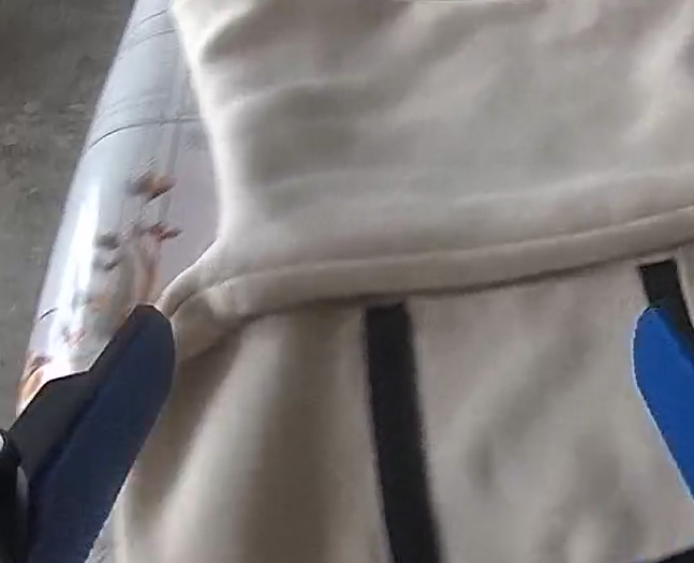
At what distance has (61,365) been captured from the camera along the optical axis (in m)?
0.246

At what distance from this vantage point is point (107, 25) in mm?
1150

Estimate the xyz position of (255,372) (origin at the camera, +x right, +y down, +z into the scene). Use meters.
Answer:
(-0.032, 0.033, 0.229)

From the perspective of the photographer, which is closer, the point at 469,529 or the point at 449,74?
the point at 469,529

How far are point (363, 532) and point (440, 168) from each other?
13.8 centimetres

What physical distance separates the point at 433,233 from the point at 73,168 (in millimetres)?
866

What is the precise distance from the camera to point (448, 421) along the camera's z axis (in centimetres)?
22.0

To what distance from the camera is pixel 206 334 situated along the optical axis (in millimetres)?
234

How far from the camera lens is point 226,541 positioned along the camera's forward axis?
7.54 inches

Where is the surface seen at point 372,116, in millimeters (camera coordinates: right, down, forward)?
(11, -69, 272)

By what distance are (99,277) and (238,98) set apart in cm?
10.0

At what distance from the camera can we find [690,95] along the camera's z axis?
0.273 metres

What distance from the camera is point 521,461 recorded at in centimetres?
21.0

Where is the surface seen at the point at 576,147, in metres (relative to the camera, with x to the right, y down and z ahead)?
(0.094, -0.053, 0.256)

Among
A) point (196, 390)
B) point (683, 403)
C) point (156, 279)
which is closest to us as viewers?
point (683, 403)

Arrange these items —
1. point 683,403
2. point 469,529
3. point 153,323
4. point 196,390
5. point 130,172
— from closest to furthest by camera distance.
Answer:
1. point 683,403
2. point 153,323
3. point 469,529
4. point 196,390
5. point 130,172

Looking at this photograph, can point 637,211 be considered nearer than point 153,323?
No

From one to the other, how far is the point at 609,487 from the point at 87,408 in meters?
0.174

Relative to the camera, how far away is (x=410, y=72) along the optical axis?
290mm

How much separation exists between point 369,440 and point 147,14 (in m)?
0.293

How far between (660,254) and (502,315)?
7.2 centimetres

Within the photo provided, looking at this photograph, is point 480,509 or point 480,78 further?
point 480,78

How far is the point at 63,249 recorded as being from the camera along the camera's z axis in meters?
0.284
